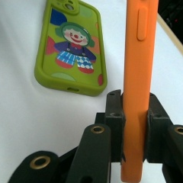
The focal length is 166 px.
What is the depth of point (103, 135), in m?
0.07
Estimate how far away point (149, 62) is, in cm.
7.3
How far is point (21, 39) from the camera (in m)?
0.17
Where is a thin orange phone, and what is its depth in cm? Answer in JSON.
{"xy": [136, 76], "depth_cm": 7.5}
